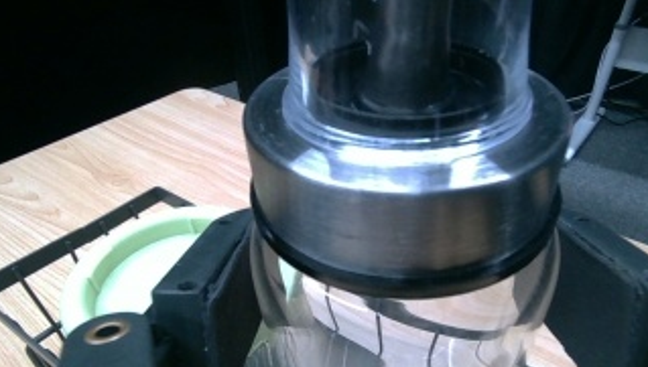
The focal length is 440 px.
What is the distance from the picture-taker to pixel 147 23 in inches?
58.09

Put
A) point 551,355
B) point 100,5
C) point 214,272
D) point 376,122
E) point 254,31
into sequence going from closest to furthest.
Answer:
point 376,122 < point 214,272 < point 551,355 < point 100,5 < point 254,31

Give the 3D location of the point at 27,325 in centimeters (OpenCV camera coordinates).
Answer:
(-19.4, 9.4, 29.8)

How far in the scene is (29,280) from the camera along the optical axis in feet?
1.086

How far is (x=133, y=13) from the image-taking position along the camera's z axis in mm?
1433

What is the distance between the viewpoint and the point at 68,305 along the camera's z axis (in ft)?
0.510

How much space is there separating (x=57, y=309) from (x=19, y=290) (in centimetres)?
3.8

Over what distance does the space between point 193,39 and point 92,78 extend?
0.367 metres

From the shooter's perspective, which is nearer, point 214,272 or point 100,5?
point 214,272

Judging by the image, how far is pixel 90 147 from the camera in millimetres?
485

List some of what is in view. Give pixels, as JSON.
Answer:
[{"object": "glass jar", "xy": [401, 297]}]

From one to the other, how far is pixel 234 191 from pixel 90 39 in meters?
1.215

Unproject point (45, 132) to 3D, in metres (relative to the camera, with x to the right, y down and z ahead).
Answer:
(-0.820, -0.148, 1.372)

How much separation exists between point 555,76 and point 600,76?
0.326 meters

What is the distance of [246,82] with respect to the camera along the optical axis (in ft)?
5.515

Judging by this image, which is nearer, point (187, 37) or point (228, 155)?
point (228, 155)

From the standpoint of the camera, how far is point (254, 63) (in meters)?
1.632

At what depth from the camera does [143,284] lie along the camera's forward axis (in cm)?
17.2
